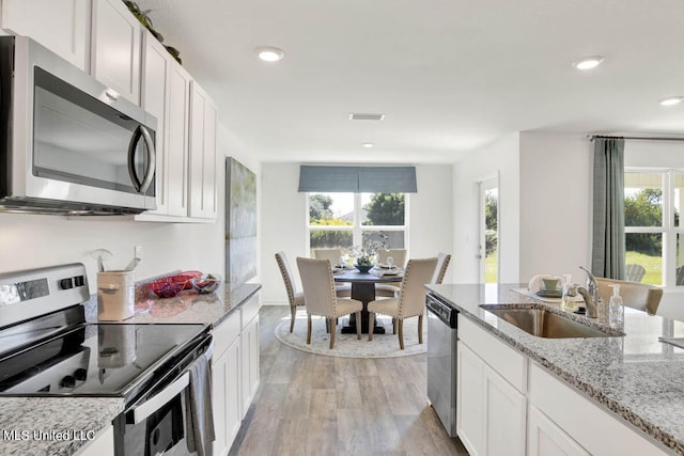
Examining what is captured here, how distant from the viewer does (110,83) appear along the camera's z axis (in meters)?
1.47

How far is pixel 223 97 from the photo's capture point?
3180mm

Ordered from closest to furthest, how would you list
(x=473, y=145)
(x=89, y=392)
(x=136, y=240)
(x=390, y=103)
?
1. (x=89, y=392)
2. (x=136, y=240)
3. (x=390, y=103)
4. (x=473, y=145)

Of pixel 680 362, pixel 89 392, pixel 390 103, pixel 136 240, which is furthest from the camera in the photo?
pixel 390 103

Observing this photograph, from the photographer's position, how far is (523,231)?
14.1 ft

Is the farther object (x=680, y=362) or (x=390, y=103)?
(x=390, y=103)

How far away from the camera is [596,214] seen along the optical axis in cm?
435

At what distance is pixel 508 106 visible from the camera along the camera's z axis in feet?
11.1

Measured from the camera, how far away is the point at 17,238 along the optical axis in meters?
1.44

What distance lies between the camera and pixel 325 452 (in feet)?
7.47

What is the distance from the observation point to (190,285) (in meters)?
2.55

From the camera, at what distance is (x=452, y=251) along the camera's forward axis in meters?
6.55

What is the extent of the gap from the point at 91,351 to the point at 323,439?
1.57 metres

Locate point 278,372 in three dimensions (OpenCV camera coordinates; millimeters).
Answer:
(-566, 1285, 3469)

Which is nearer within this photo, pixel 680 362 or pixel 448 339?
pixel 680 362

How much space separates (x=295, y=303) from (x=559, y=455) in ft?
11.7

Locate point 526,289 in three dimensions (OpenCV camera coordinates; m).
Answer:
(1.25, 0.42, 2.65)

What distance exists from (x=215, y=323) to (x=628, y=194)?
4903 millimetres

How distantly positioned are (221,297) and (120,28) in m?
1.48

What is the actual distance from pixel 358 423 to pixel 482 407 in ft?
3.35

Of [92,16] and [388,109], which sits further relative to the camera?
[388,109]

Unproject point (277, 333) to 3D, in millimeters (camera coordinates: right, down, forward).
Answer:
(-770, 1260, 4637)

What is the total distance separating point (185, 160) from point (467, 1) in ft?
5.45
